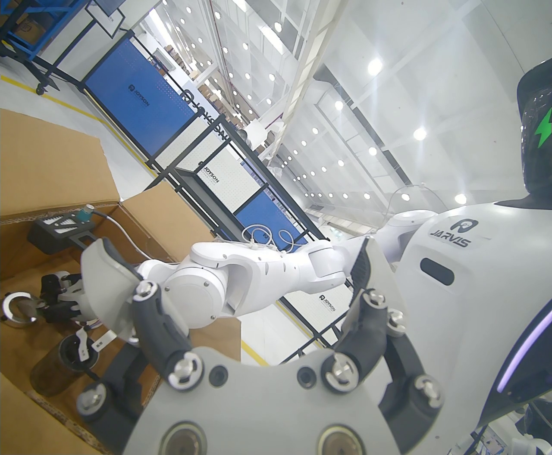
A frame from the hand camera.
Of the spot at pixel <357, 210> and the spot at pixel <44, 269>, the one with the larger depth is the spot at pixel <357, 210>.
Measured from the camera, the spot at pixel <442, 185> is 4.85 m away.
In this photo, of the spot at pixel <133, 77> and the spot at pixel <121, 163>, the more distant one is the spot at pixel <133, 77>.
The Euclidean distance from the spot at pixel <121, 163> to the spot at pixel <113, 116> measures 1.07 m.
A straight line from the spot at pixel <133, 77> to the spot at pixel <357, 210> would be 6.62 m long.
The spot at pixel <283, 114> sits 6.15 m from the camera.
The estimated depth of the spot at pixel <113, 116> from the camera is 2.74 m.
